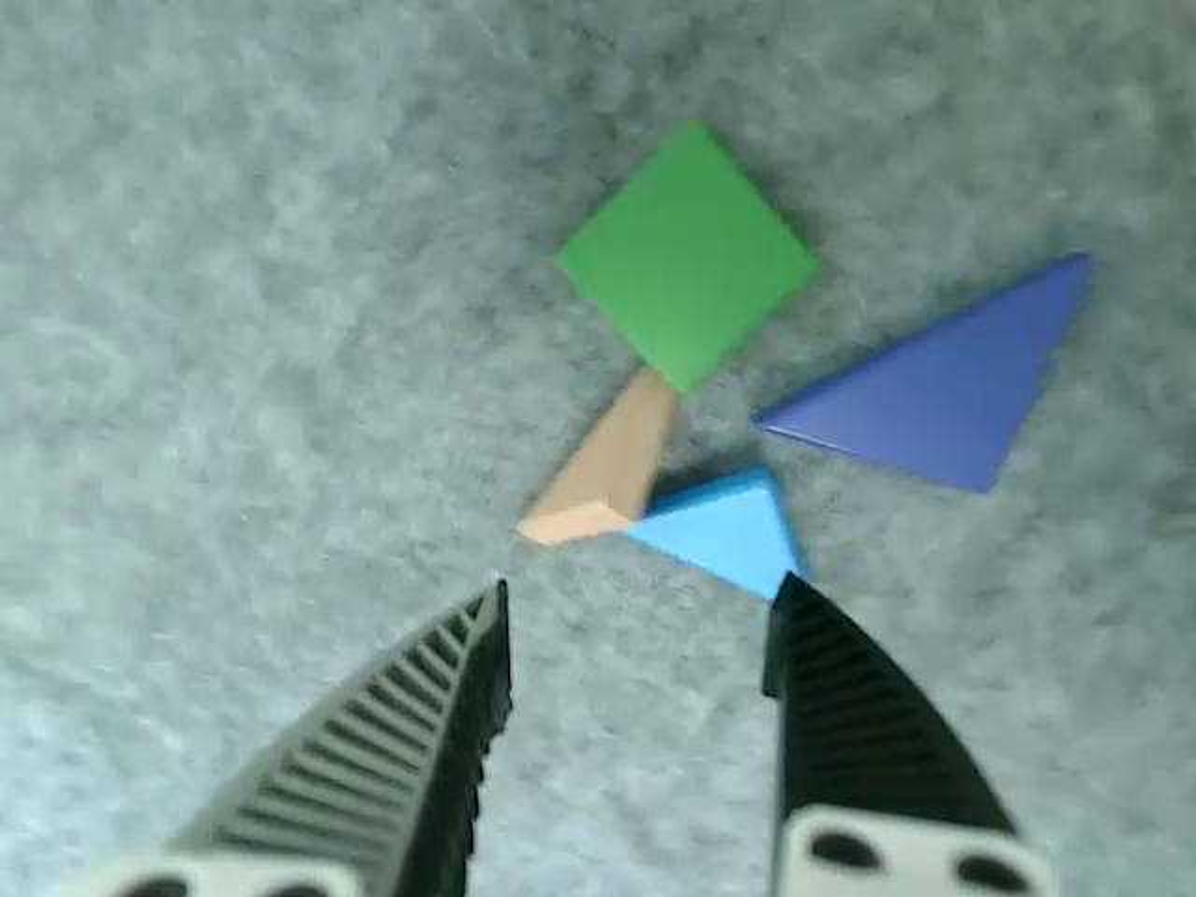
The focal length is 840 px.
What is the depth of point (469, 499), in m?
0.189
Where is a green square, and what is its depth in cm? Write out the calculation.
Position in the image: (686, 256)
Edges: (622, 189), (754, 329)
Size in the image = √((754 - 622)² + (329 - 189)²) = 192 px
Real size ≈ 3.7 cm
Distance from the camera = focal length · real size / size in the image = 840 · 3.7 / 192 = 16.2 cm
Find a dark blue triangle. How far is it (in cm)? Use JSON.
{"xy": [937, 406], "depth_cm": 16.6}
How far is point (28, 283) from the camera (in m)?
0.181
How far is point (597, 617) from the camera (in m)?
0.202
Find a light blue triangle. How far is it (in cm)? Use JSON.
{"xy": [724, 524], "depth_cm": 17.8}
